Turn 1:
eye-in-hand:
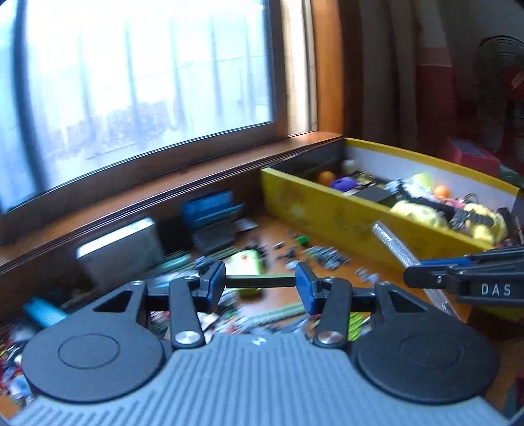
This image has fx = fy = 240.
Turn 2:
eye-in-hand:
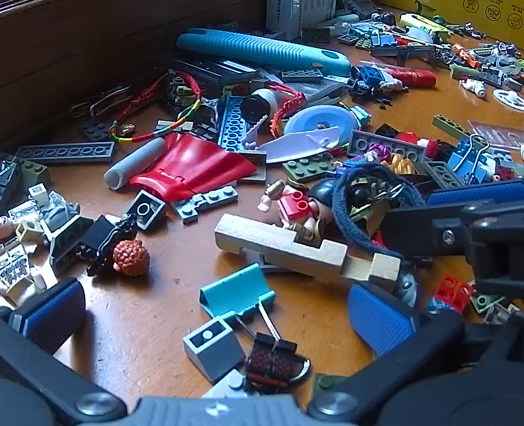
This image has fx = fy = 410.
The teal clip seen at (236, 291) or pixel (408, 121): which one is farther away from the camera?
pixel (408, 121)

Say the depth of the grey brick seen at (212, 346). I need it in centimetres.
about 13.3 centimetres

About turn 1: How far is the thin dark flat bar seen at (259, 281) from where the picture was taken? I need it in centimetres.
about 14.4 centimetres

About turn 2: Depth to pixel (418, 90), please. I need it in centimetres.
about 33.8 centimetres

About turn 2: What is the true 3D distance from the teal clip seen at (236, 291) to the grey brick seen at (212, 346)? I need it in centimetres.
about 2.7 centimetres

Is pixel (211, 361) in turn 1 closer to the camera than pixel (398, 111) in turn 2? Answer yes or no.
yes

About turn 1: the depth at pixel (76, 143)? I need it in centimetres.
about 34.7 centimetres

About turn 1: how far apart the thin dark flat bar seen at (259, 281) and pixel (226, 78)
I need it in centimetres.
about 49.9 centimetres

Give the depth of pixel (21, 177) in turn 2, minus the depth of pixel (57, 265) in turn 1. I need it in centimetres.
-7.2 centimetres

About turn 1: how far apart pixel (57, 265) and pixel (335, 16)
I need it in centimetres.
about 82.1 centimetres

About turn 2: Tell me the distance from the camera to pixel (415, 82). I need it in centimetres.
about 34.1 centimetres

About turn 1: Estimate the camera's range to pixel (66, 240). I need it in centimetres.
about 27.6 centimetres

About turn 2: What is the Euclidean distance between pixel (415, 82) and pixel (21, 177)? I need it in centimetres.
about 32.4 centimetres

